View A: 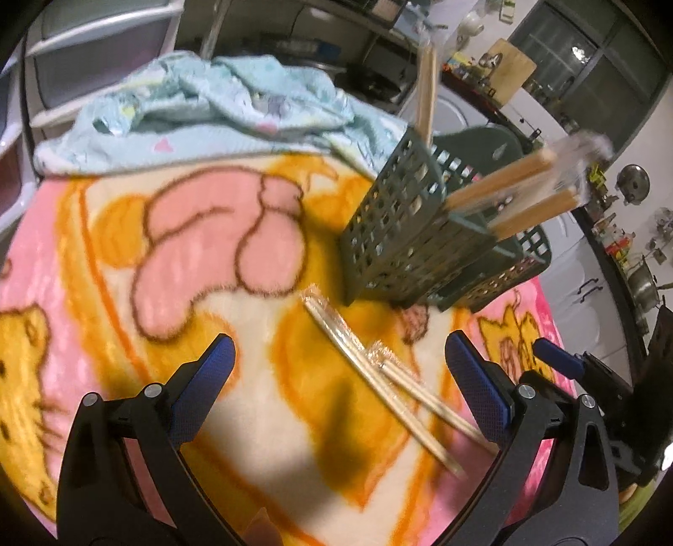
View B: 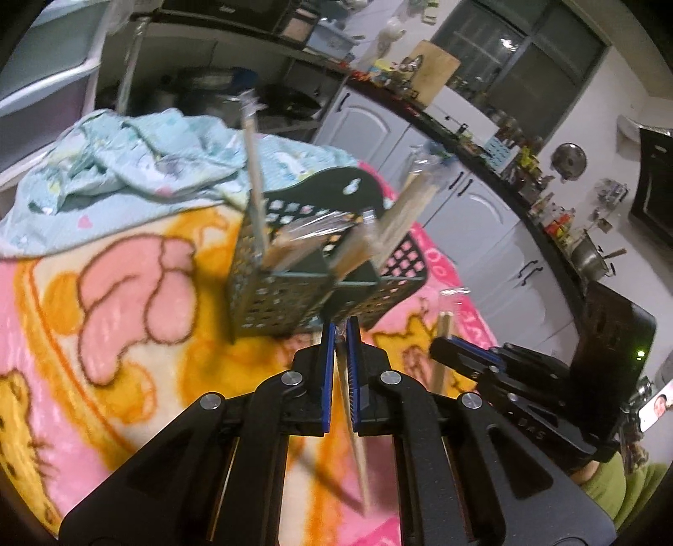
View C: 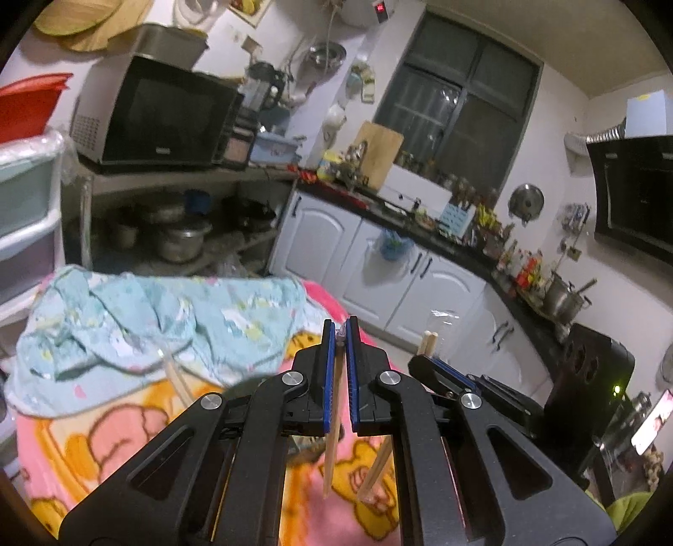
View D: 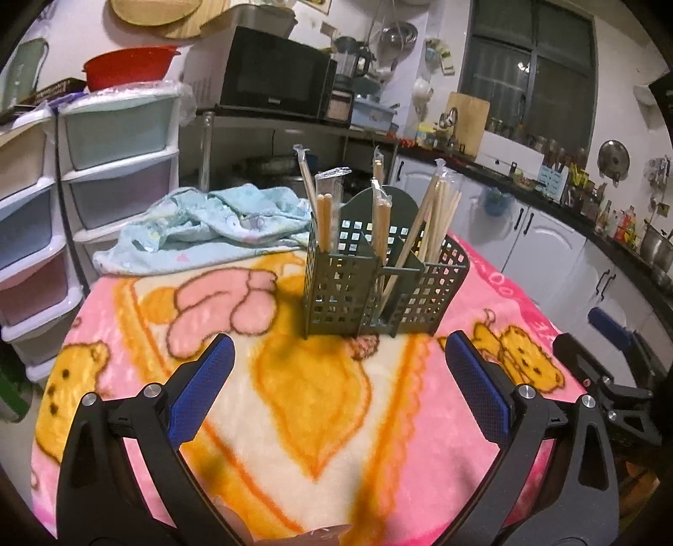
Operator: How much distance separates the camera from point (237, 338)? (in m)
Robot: 0.261 meters
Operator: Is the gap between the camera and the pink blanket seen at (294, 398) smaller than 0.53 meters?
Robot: Yep
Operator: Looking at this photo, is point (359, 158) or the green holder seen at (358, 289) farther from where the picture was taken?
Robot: Point (359, 158)
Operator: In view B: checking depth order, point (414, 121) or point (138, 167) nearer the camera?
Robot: Point (138, 167)
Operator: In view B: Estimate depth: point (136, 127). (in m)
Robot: 0.271 meters
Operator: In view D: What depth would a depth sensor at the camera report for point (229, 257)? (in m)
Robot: 0.380 meters
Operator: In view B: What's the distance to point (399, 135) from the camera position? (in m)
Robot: 1.234 meters
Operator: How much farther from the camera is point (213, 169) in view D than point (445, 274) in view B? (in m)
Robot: 0.433 meters
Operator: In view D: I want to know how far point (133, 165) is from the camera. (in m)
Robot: 0.440 meters
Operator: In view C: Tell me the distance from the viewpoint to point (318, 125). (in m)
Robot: 1.553 meters
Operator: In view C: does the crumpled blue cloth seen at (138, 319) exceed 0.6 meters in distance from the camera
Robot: Nope
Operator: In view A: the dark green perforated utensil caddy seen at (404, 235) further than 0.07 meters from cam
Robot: Yep
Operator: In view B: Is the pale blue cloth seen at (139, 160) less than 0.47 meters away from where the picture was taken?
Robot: Yep
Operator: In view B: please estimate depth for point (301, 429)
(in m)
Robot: 0.065 meters
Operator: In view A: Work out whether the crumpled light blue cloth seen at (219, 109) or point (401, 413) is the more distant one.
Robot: The crumpled light blue cloth seen at (219, 109)
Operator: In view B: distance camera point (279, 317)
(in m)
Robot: 0.225 meters
